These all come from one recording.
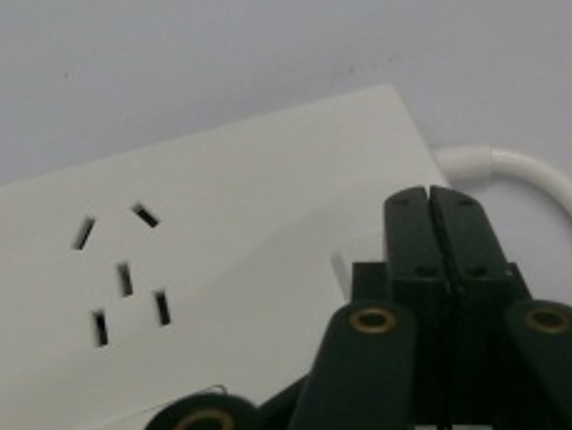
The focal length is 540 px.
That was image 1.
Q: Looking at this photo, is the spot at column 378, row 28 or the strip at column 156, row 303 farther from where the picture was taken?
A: the spot at column 378, row 28
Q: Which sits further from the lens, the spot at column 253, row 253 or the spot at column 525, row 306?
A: the spot at column 253, row 253
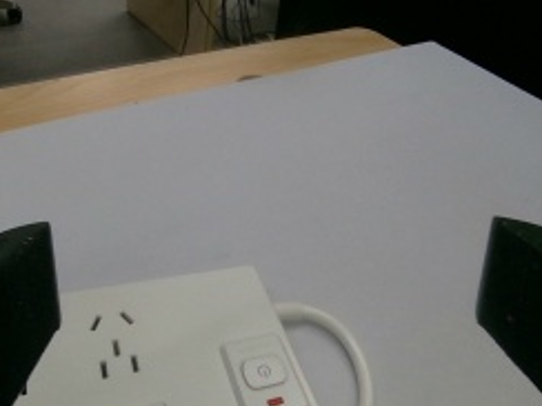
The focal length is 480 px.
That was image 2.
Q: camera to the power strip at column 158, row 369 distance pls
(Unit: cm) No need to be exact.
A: approximately 20 cm
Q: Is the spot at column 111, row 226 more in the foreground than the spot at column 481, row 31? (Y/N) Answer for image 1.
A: Y
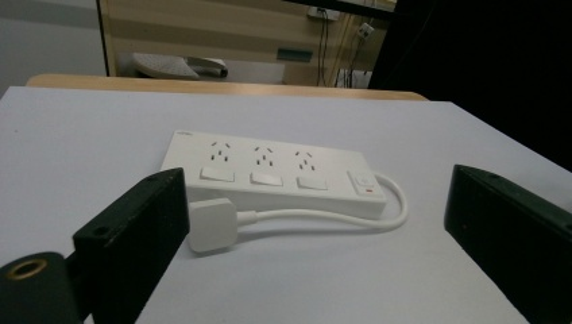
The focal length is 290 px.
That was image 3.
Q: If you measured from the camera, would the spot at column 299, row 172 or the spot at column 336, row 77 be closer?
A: the spot at column 299, row 172
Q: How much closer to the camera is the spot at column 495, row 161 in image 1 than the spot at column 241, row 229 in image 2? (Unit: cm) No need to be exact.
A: 16 cm
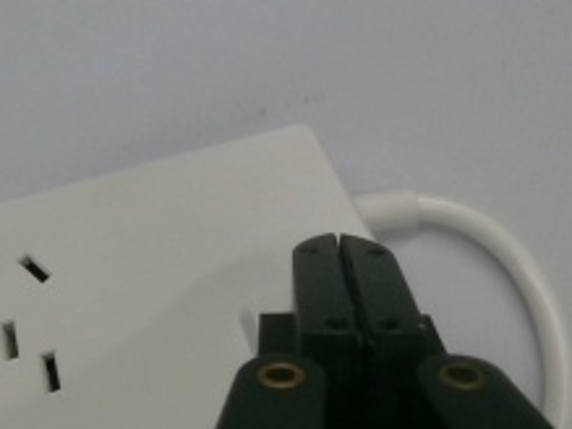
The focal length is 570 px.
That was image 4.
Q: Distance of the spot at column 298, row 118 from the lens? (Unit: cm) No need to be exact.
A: approximately 18 cm
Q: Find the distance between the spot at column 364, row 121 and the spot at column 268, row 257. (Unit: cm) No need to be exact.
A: approximately 7 cm
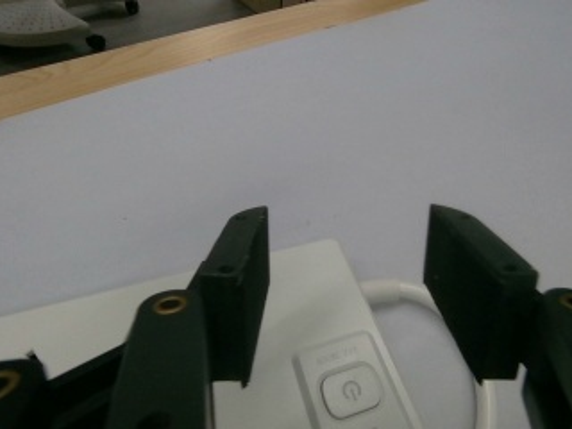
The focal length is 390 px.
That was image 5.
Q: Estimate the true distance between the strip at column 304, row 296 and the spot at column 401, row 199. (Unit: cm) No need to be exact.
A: approximately 9 cm
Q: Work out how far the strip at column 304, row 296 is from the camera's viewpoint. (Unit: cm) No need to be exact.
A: approximately 15 cm
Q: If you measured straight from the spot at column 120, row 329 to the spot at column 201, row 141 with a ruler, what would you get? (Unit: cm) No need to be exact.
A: approximately 13 cm
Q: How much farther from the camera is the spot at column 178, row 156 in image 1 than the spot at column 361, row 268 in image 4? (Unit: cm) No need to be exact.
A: 5 cm
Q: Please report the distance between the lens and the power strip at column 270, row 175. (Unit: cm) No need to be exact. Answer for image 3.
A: approximately 27 cm
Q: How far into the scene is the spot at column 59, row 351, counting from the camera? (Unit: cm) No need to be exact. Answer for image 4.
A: approximately 11 cm
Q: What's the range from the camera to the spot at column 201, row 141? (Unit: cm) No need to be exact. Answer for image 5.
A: approximately 24 cm
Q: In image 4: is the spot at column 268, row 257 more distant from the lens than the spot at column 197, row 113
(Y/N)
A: N
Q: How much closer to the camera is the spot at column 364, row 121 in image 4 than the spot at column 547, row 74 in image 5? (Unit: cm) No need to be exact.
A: 12 cm
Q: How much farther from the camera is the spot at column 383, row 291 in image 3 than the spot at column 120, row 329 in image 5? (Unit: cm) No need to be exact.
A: 9 cm
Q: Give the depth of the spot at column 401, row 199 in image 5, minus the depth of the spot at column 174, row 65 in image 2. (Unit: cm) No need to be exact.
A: -28 cm
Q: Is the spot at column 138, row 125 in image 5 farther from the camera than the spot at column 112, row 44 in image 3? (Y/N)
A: N
